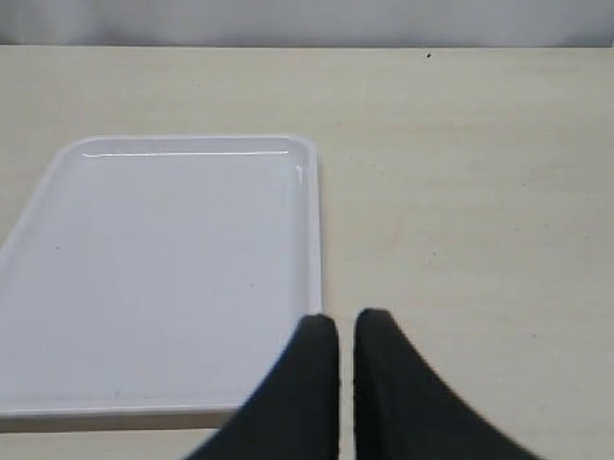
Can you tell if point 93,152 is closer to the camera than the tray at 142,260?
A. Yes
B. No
B
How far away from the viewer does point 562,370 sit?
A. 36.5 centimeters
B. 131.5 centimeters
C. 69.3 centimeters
A
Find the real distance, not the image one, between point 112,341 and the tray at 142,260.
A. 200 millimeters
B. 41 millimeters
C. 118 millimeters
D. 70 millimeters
D
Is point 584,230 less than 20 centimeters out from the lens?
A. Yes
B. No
B
